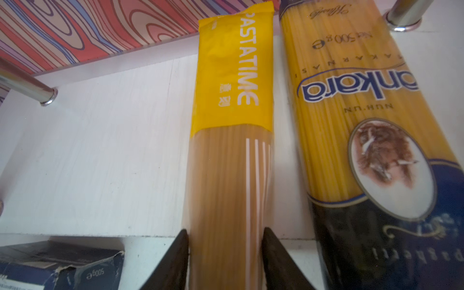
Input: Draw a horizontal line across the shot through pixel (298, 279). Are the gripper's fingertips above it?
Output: yes
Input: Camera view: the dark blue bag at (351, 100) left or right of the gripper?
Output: right
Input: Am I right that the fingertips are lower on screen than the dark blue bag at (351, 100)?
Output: yes
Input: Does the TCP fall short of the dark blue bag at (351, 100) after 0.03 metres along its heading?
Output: yes
